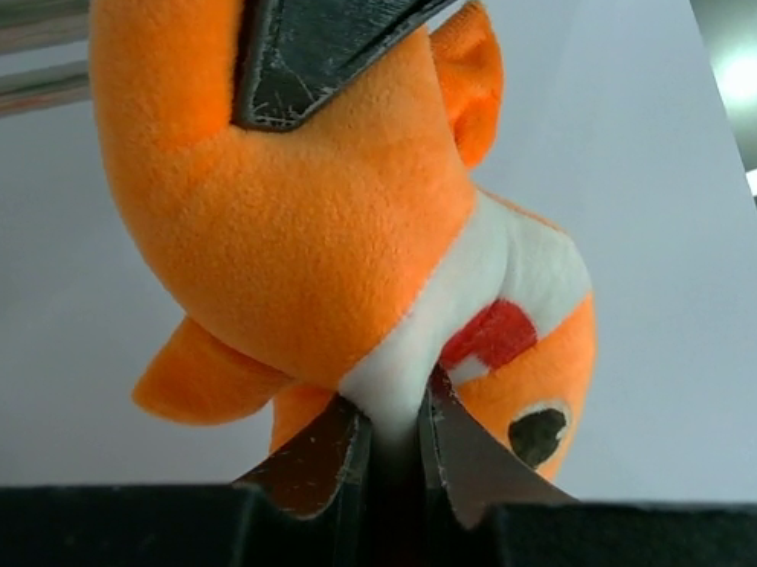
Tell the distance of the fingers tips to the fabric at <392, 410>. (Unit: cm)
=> 3.8
